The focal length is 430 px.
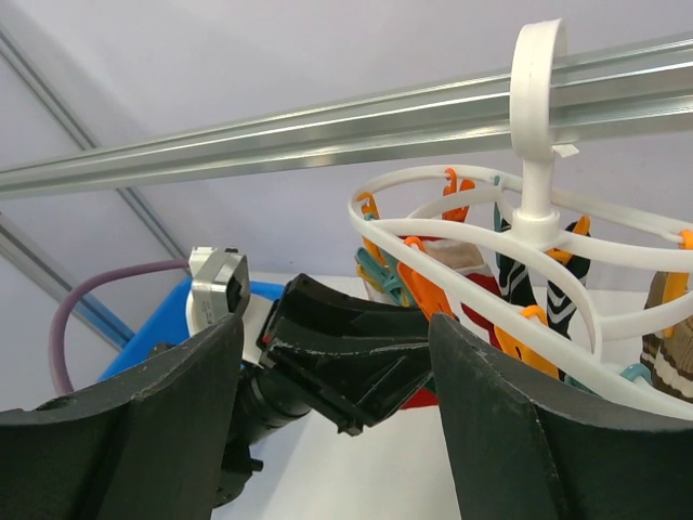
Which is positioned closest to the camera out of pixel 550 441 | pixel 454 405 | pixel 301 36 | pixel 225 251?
pixel 550 441

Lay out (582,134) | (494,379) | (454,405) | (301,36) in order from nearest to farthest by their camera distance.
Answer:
(494,379) < (454,405) < (582,134) < (301,36)

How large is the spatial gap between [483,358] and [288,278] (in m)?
0.891

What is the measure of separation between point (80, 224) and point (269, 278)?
0.409 metres

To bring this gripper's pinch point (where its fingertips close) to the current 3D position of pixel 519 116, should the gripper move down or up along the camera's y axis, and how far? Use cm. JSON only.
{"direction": "up", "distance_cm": 8.3}

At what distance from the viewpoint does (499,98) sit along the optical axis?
193 millimetres

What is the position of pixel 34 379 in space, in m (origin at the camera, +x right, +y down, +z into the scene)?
(-0.608, 0.226, 0.816)

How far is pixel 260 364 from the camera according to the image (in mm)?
272

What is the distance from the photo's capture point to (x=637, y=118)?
174 mm

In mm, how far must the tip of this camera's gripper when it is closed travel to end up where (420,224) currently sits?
117

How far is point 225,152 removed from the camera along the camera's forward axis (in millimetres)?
296

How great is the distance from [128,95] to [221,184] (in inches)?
8.63

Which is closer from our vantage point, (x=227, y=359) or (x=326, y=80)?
(x=227, y=359)

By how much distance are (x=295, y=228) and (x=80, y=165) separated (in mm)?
488

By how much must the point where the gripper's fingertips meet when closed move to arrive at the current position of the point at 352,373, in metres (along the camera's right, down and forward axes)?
(0.008, 0.053, 0.133)

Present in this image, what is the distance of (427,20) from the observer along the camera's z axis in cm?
47.8

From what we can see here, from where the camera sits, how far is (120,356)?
77.9cm

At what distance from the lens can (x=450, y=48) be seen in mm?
490

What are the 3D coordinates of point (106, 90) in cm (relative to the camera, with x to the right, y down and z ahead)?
(-43.2, -31.2, 75.6)

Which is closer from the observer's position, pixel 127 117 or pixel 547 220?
pixel 547 220

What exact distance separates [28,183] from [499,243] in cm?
49.9

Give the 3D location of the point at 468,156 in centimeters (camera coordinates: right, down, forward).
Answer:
(16.6, -14.6, 57.8)

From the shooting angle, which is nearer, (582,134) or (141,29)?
(582,134)

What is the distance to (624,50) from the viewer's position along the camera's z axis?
0.174 metres

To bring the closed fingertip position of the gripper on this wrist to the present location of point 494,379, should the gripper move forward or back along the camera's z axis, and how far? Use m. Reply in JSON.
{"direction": "back", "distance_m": 0.060}

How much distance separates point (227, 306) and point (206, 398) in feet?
0.536

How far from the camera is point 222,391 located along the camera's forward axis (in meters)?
0.120
